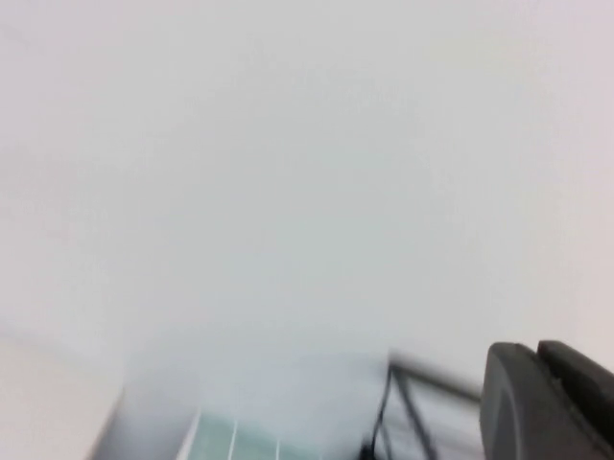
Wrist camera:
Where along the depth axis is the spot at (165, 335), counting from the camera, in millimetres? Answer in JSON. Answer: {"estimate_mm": 585}
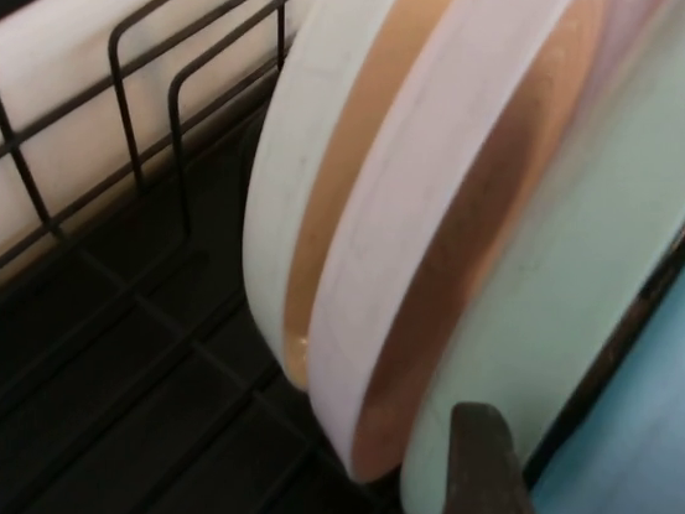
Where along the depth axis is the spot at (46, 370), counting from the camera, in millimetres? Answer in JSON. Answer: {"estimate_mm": 257}
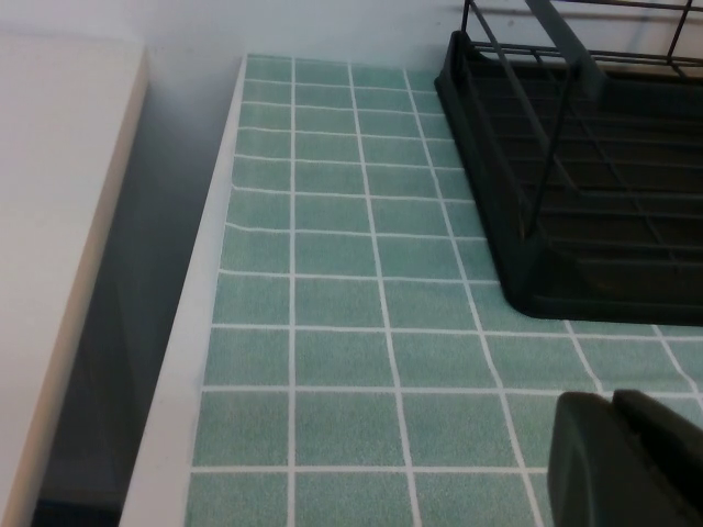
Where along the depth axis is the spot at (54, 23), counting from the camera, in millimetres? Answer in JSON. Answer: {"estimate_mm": 594}
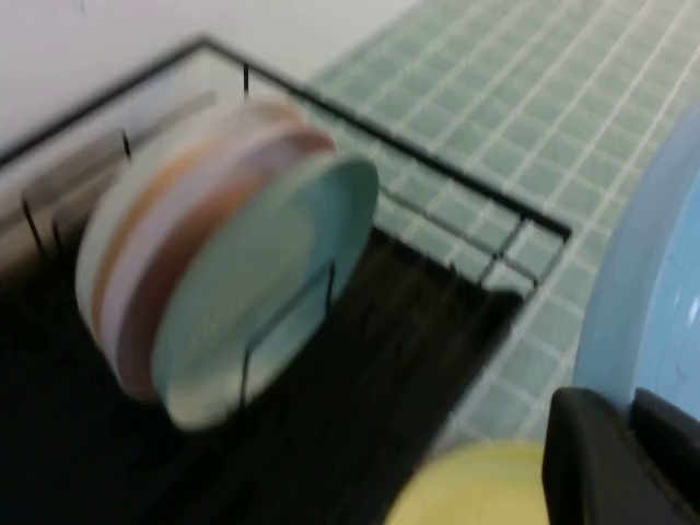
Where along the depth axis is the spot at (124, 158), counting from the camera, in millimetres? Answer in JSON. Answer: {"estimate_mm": 508}
